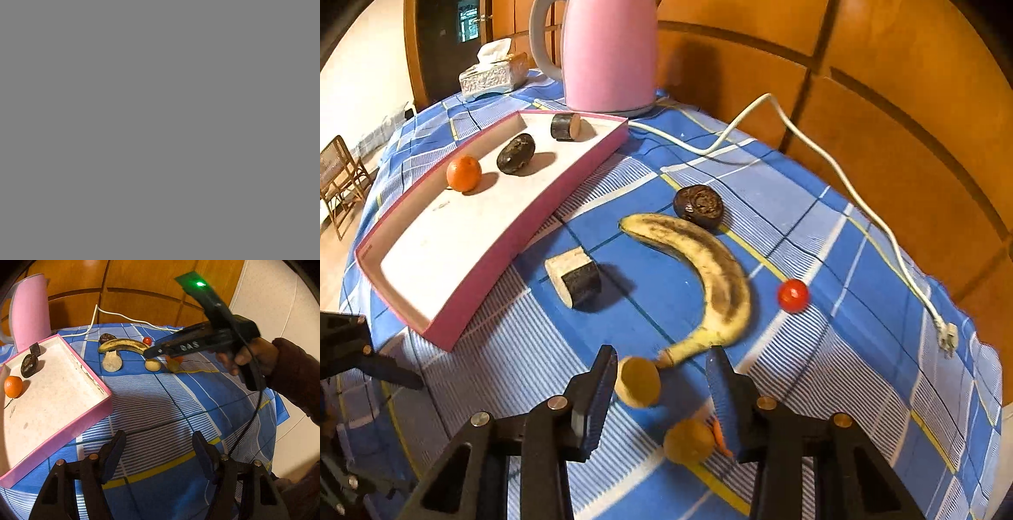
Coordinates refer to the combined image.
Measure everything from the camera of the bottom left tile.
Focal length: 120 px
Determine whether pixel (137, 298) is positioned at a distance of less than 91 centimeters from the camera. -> Yes.
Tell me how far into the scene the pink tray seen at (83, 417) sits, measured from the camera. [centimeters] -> The pink tray seen at (83, 417) has a depth from the camera of 10 centimeters.
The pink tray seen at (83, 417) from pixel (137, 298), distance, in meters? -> The distance separating the pink tray seen at (83, 417) and pixel (137, 298) is roughly 0.54 meters.
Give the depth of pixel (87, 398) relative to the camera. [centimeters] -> In camera coordinates, pixel (87, 398) has a depth of 14 centimeters.
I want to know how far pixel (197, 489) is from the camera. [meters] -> The distance between the lens and pixel (197, 489) is 0.10 meters.
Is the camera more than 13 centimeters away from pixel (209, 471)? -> No.
